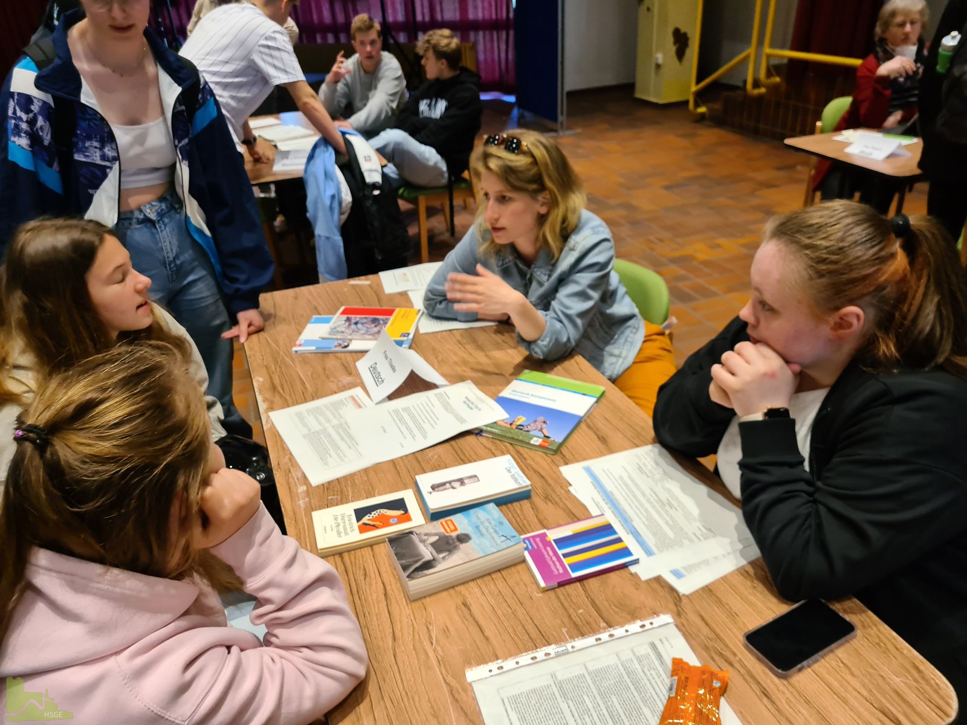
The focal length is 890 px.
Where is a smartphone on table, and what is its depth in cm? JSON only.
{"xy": [799, 636], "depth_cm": 120.3}
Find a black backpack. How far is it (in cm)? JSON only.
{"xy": [372, 225], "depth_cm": 311.4}
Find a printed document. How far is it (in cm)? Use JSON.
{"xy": [381, 431], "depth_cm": 165.0}
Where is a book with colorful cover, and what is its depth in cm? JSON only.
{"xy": [454, 550], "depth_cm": 133.5}
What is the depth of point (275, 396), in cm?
179.8
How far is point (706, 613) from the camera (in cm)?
124.5
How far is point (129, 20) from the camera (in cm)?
187.3
